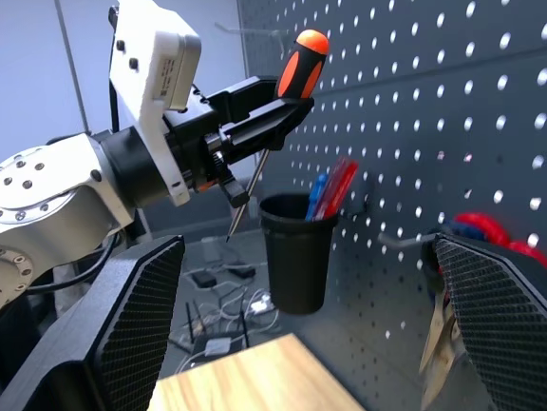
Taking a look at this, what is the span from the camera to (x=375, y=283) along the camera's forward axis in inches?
14.85

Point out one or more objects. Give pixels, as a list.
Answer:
- black cup (298,251)

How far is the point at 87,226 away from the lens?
206 mm

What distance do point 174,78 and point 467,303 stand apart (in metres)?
0.150

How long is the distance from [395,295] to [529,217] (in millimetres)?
159

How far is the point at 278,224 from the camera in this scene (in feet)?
1.100

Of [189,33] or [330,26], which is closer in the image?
[189,33]

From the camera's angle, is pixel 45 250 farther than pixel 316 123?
No

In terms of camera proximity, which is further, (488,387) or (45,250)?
(45,250)

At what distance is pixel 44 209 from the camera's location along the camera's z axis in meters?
0.190

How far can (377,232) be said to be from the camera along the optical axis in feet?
1.166

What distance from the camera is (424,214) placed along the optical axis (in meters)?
0.294

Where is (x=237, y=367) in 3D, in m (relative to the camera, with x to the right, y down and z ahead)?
(-0.055, 0.250, 0.571)

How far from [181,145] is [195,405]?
0.425 metres

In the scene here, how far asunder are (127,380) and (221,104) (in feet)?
0.658

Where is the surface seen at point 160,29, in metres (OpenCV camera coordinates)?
(-0.048, -0.075, 0.159)

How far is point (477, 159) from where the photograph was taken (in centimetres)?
24.0

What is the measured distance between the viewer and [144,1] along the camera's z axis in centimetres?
17.3
